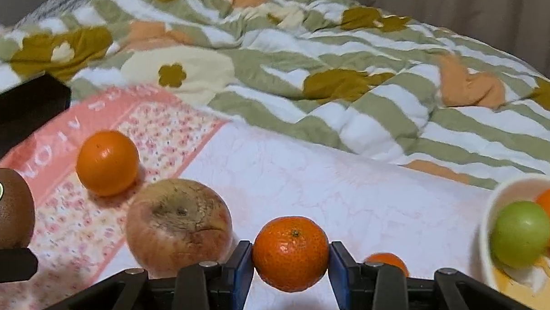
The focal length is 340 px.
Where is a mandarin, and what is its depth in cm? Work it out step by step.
Position in the image: (292, 247)
Edge pixels: (290, 216), (290, 292)
Apparent size = 292 - 216 = 76 px
Physical size ≈ 3.1 cm
Depth = focal length * physical size / apparent size = 340 * 3.1 / 76 = 13.9 cm
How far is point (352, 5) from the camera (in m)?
1.106
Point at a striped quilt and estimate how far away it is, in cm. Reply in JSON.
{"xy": [310, 64], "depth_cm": 77.8}
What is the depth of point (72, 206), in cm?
26.1
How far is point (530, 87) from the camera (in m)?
0.789
